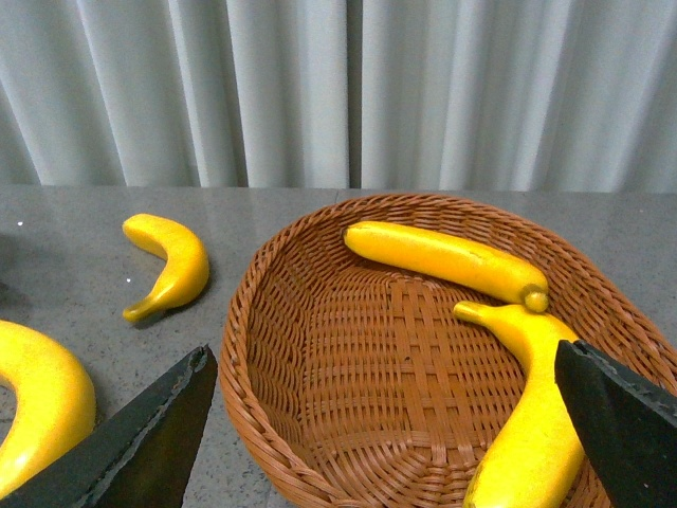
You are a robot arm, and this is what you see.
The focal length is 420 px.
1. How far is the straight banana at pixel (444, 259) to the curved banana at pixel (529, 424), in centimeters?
~17.4 cm.
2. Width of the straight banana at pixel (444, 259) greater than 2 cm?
Yes.
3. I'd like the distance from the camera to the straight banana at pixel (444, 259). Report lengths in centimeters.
~36.7 cm.
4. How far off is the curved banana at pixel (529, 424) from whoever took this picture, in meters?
~0.216 m.
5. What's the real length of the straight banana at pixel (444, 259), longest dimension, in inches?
~6.9 in.
